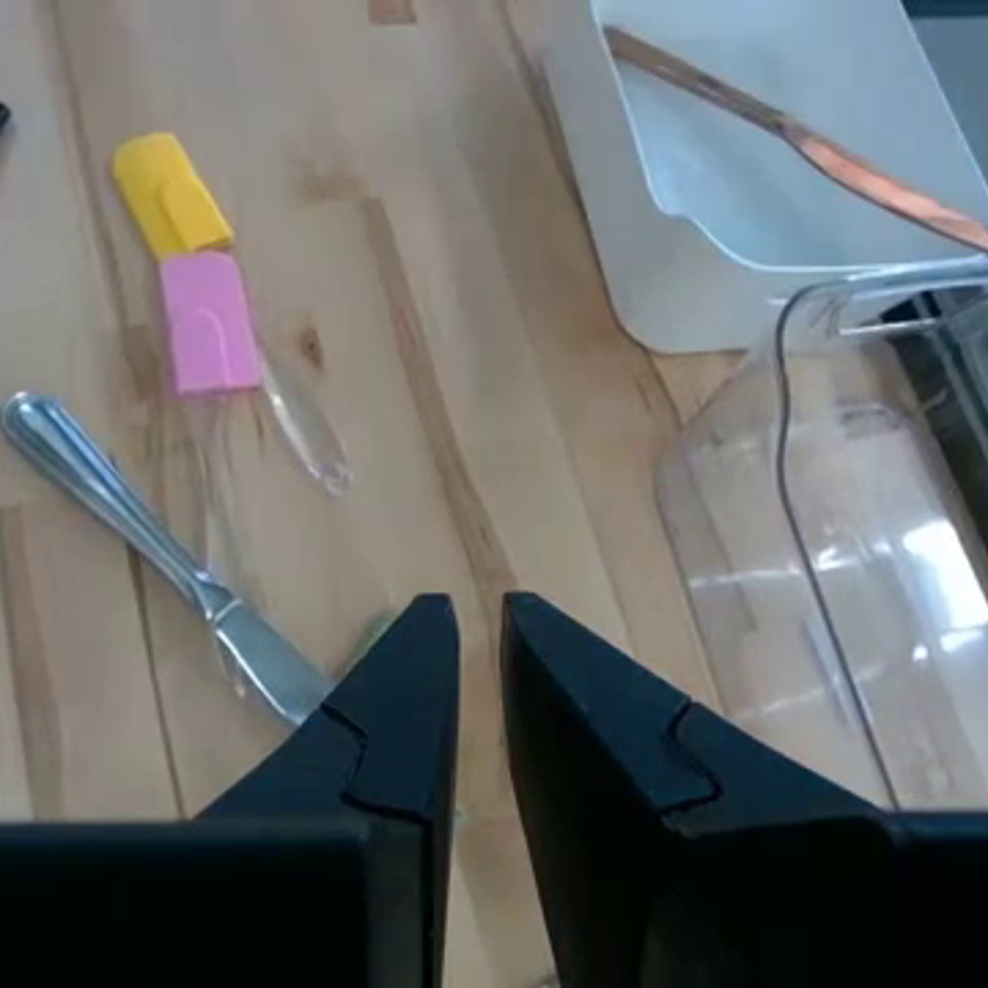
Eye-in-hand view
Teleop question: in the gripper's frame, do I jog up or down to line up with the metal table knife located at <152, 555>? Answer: down
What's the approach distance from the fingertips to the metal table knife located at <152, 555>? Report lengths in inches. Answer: 7.4 in
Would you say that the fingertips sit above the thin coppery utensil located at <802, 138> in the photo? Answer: no
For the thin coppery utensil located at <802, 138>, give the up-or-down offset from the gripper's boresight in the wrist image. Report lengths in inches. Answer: 2.4 in up
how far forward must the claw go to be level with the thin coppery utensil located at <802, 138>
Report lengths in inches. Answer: 12.5 in
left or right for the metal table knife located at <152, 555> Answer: left
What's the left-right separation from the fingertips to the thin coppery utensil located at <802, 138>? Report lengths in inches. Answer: 6.4 in to the right
